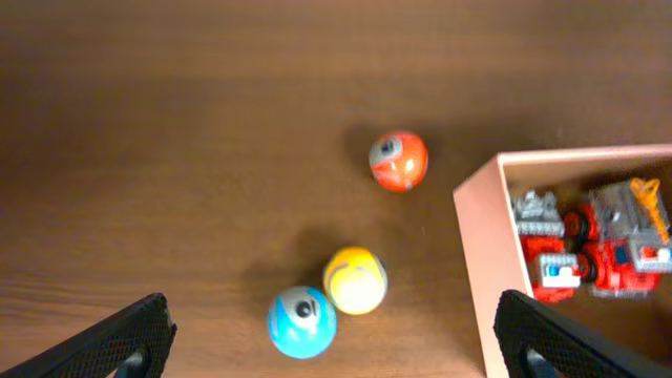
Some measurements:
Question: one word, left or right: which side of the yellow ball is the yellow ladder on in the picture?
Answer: Right.

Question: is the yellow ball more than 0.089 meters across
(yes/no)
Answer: No.

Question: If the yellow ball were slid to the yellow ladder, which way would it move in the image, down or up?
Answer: Up.

